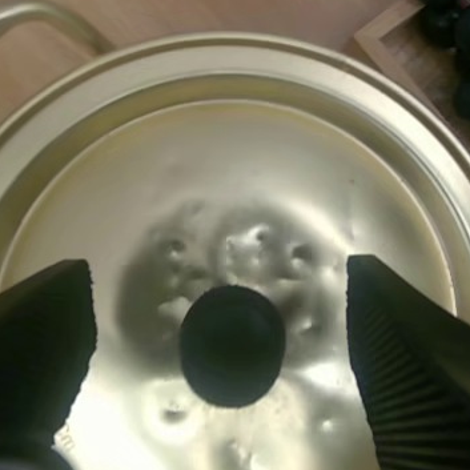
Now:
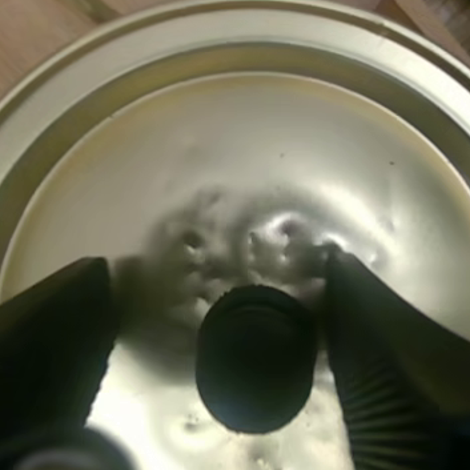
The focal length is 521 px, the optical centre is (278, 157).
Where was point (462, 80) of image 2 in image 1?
[411, 111]
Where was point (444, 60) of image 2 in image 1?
[396, 94]
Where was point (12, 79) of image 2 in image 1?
[9, 105]
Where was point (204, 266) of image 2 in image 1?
[186, 269]
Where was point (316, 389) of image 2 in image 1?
[281, 379]
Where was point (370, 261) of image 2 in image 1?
[334, 265]
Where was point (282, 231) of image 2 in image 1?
[256, 238]
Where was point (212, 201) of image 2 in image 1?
[194, 212]
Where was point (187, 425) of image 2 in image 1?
[167, 412]
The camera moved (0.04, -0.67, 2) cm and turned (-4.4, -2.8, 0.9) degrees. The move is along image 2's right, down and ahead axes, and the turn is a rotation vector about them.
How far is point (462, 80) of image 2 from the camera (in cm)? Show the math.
Match in image 1: (411, 111)
Lens distortion: small
Without the rotation = (411, 111) rotated by (4.4, 2.8, -0.9) degrees = (439, 67)
Parallax in x = 439 - 462 = -23 px
Pixels from centre = 439 - 278 = 161 px
Depth = (focal length * move right - pixels from centre * move ahead) / parallax = (521 * 0.04 - 161 * 2) / (-23) = (20.84 - 322) / (-23) = -301.16 / (-23) = 13.1 cm
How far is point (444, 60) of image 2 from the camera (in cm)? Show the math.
Match in image 1: (396, 94)
Lens distortion: small
Without the rotation = (396, 94) rotated by (4.4, 2.8, -0.9) degrees = (423, 50)
Parallax in x = 423 - 444 = -21 px
Pixels from centre = 423 - 278 = 145 px
Depth = (focal length * move right - pixels from centre * move ahead) / parallax = (521 * 0.04 - 145 * 2) / (-21) = (20.84 - 290) / (-21) = -269.16 / (-21) = 12.8 cm
